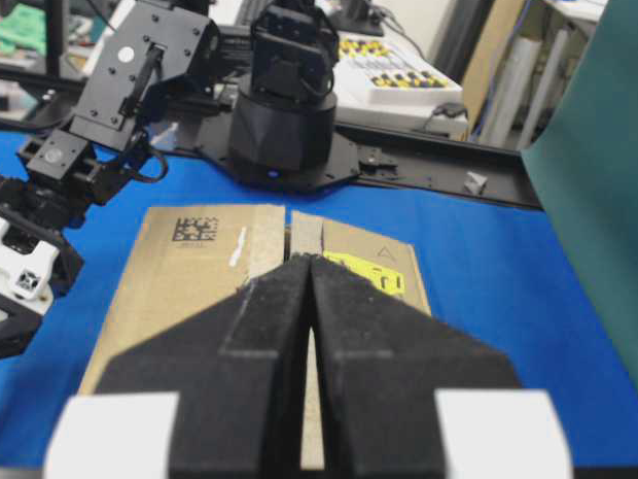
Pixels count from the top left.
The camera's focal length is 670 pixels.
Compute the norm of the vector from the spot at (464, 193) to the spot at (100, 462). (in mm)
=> 843 mm
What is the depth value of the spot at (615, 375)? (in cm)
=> 62 cm
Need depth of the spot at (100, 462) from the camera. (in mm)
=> 78 mm
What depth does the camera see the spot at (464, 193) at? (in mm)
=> 888 mm
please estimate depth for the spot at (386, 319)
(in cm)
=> 11 cm
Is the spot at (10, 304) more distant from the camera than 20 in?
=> Nope
